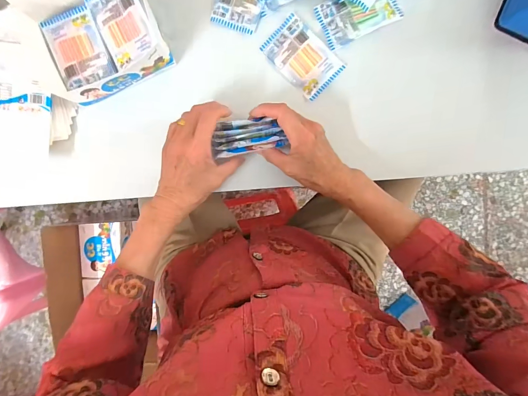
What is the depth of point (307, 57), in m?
0.400
